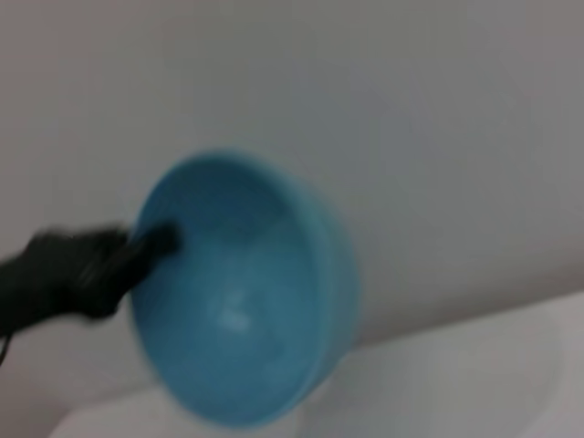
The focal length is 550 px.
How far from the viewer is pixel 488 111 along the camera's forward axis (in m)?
0.384

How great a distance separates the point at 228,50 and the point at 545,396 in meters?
0.313

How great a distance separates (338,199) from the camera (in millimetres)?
443

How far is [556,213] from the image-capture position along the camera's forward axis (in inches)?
16.32

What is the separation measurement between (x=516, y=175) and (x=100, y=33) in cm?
31.7

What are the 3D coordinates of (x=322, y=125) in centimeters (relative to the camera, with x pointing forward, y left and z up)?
(41.2, -1.8, 7.1)

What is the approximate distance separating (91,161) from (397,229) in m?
0.259

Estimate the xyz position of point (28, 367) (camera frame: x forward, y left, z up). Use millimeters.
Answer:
(656, 317, -173)

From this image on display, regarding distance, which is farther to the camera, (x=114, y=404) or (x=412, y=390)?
(x=114, y=404)

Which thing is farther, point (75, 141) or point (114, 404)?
point (114, 404)

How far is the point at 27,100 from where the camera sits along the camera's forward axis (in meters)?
0.440

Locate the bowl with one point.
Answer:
(246, 291)

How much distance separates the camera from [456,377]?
0.410 meters

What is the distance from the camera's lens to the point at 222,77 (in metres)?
0.404

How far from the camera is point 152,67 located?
40.8 cm

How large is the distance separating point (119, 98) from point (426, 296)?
0.299 m

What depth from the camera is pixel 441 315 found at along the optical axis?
488 mm
